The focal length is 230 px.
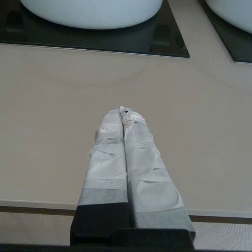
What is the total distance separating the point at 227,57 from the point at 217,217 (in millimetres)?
299

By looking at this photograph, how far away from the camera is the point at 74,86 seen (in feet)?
1.07

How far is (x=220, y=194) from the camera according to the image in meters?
0.26

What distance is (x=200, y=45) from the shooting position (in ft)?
1.45

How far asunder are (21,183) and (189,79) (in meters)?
0.29

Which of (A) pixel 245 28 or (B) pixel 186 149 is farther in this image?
(A) pixel 245 28

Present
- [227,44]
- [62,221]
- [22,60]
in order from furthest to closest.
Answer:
1. [227,44]
2. [22,60]
3. [62,221]

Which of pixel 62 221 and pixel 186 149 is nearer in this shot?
pixel 62 221

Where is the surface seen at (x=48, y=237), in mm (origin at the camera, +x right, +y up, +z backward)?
(-84, -120, -233)

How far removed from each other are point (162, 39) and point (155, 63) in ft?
0.26

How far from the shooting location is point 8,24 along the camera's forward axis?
1.313 feet

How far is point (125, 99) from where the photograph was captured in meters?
0.33

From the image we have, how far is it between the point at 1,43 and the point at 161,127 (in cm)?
30.3

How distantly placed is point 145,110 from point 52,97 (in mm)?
131

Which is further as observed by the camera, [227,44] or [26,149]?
[227,44]

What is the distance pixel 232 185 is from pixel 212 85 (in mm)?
170

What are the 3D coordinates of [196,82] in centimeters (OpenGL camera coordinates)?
(11.1, 6.9, -37.0)

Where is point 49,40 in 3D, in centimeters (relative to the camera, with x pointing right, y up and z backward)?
(-13.5, 15.0, -38.4)

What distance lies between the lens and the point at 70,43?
388mm

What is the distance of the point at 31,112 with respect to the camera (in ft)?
0.94

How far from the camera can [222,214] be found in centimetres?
24.5

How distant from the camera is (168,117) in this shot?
1.032 ft

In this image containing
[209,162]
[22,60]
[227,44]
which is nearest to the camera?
[209,162]
